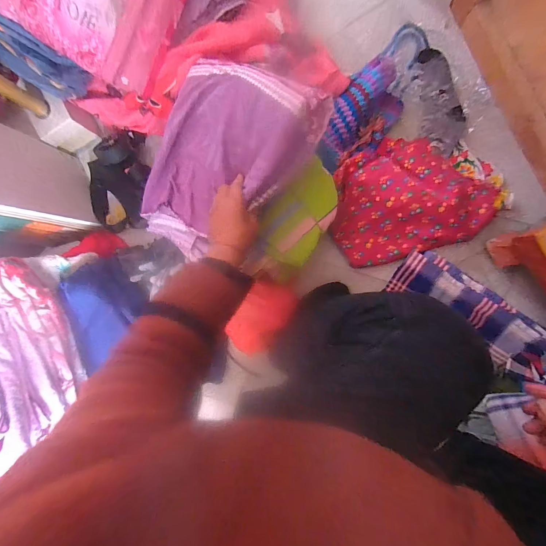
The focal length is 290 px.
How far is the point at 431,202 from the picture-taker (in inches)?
23.08

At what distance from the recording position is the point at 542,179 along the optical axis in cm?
45.0

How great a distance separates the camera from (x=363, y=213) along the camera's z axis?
62.6 cm

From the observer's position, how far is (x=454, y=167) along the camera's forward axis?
2.085ft

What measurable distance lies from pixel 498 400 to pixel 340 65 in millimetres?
754

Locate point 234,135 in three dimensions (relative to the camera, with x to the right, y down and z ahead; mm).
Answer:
(-64, -232, 484)

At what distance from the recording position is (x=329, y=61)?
605 mm

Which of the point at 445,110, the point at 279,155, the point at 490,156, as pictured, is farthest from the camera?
the point at 490,156

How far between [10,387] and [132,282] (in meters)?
0.263

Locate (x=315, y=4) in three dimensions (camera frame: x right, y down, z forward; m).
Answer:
(0.095, -0.601, 0.640)

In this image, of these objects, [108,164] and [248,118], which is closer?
[248,118]

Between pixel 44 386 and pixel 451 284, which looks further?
pixel 451 284

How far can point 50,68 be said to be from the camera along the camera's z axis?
0.584 meters

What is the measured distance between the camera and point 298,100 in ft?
1.396

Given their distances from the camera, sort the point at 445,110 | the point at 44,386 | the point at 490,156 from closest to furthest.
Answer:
1. the point at 44,386
2. the point at 445,110
3. the point at 490,156

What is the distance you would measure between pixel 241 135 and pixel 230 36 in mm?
268

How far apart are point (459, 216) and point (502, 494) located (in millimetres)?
478

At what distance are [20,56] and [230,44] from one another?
42.0cm

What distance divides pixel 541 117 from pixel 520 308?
0.410m

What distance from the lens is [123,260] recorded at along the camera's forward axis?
66.1 cm

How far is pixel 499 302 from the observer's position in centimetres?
61.0

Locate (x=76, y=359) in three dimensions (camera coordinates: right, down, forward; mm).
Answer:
(-400, 175, 593)

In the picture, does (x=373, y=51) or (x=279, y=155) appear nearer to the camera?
(x=279, y=155)
